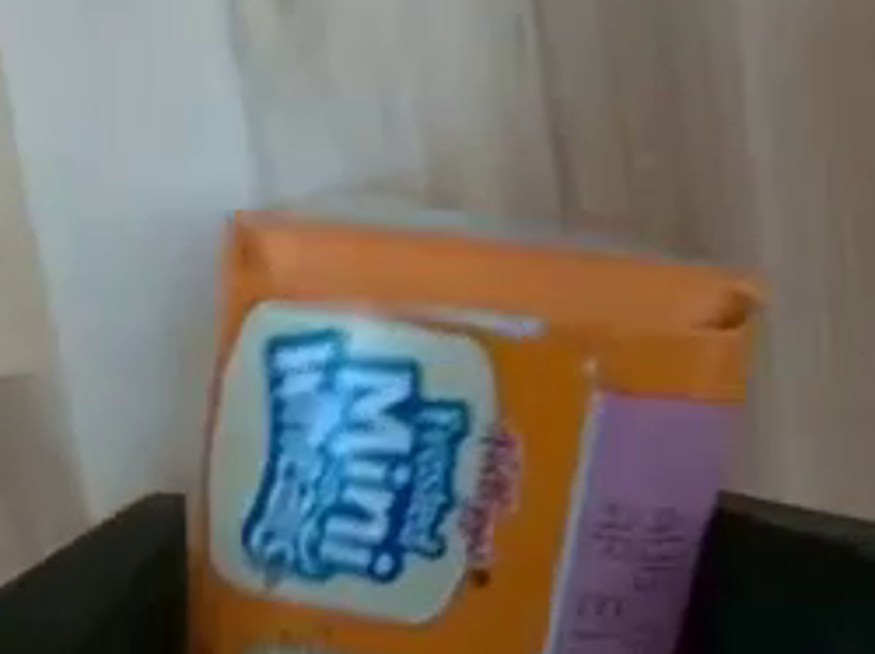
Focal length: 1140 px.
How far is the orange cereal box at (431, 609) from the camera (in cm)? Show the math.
Real span: about 3.8 cm
Edge pixels: (190, 579), (672, 640)
Apparent span = sqrt((672 - 190)^2 + (640 - 579)^2) = 486 px
Depth = focal length * real span / apparent span = 1140 * 3.8 / 486 = 8.9 cm
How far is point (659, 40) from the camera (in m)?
0.202
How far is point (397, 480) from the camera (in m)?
0.083
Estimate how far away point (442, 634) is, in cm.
8.3
